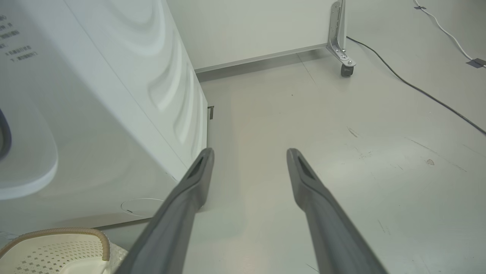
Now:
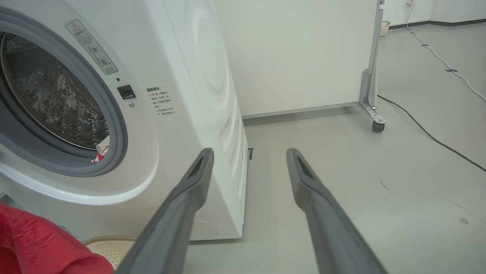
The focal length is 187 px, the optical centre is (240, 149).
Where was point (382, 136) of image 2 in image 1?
[351, 80]
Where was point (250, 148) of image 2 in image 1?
[210, 106]
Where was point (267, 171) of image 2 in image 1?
[230, 131]
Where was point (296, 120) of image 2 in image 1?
[261, 70]
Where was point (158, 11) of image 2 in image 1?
out of view
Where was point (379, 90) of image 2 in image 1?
[348, 31]
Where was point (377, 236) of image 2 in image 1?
[345, 188]
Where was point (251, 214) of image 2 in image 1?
[214, 180]
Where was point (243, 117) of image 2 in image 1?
[198, 70]
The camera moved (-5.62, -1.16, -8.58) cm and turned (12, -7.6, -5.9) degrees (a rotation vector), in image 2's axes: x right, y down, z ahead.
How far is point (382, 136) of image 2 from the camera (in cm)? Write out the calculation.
Match in image 1: (351, 80)
Lens distortion: small
Corrected for the turn = (351, 80) rotated by (-12, 7.6, 5.9) degrees = (386, 131)
Shift in y = 131 - 136 = -5 px, too small to triangulate
Depth by eye ≈ 79.0 cm
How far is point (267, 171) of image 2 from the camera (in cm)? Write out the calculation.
Match in image 1: (230, 131)
Lens distortion: small
Corrected for the turn = (230, 131) rotated by (-12, 7.6, 5.9) degrees = (255, 171)
Shift in x = 255 - 267 = -12 px
Pixels from centre = 255 - 240 = 15 px
Depth = (focal length · move right - pixels from centre · move ahead) / shift = (187 · (-5.62) - 15 · (-8.58)) / (-12) = (-1050.94 - (-128.7)) / (-12) = -922.24 / (-12) = 76.9 cm
